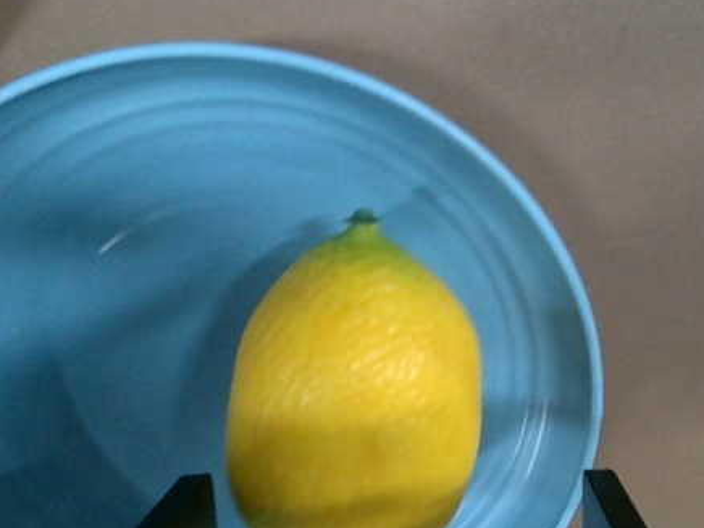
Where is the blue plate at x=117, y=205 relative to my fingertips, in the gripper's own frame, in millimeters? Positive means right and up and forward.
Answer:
-74, 72, 7
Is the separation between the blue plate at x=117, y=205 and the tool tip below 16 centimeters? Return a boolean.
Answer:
true
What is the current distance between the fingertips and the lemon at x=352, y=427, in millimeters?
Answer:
42
